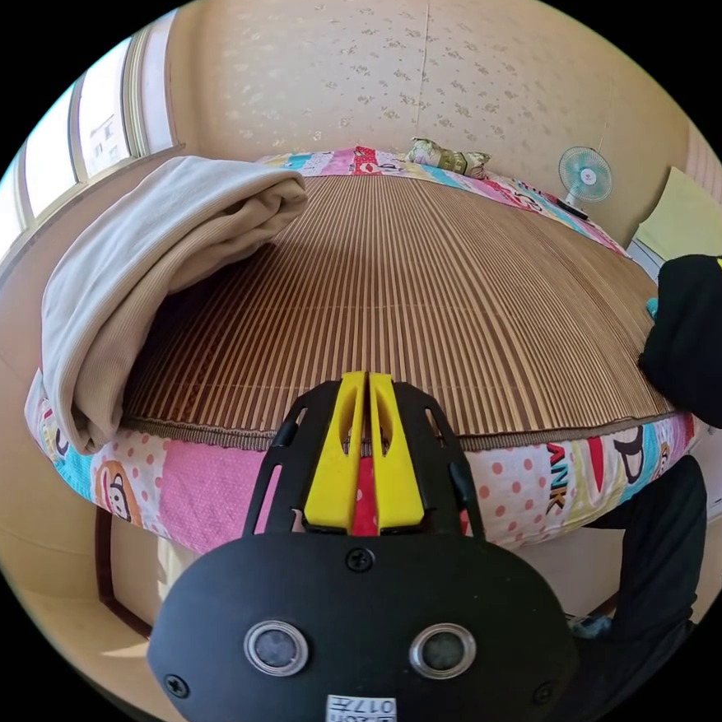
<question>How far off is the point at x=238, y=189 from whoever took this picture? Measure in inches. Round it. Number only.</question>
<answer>8</answer>
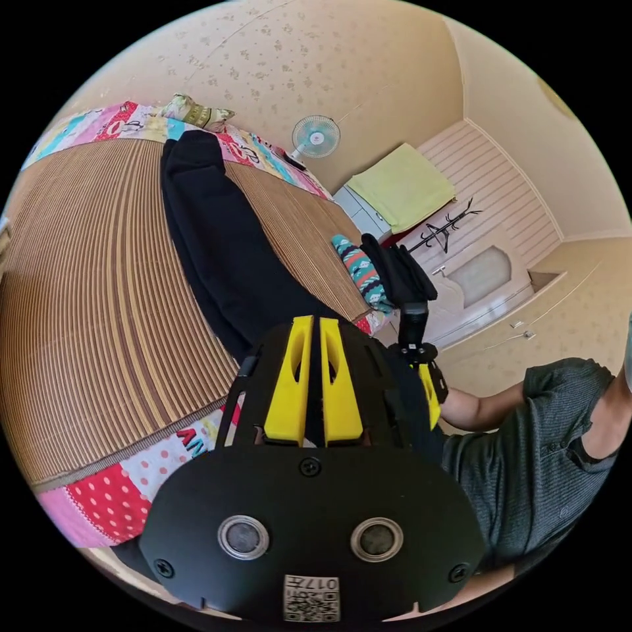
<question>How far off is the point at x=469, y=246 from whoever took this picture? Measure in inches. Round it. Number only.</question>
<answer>71</answer>
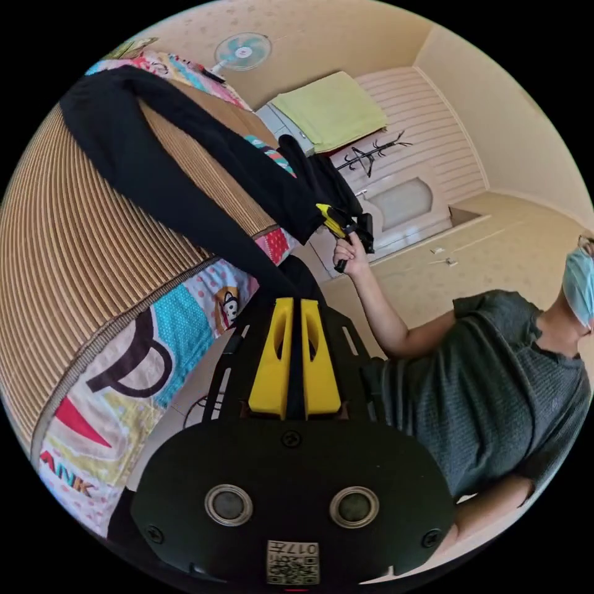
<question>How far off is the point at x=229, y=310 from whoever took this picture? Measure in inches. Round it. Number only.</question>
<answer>11</answer>
